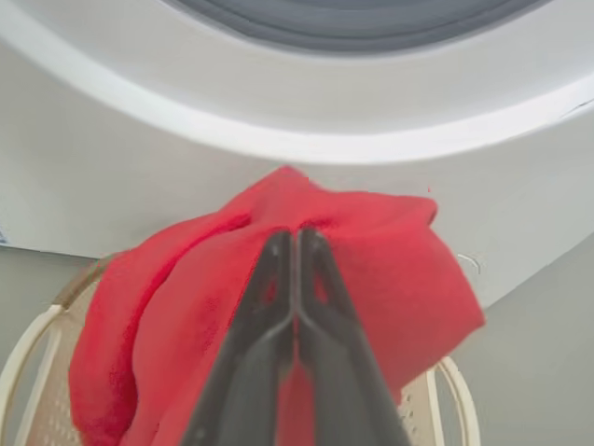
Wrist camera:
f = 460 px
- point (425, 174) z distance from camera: 35.0 centimeters
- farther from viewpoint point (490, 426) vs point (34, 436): point (490, 426)
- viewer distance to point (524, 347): 56.6 centimeters
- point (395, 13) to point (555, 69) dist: 11.4 centimeters
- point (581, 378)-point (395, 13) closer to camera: point (395, 13)
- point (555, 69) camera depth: 29.2 centimeters
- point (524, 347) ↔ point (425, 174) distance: 34.1 centimeters
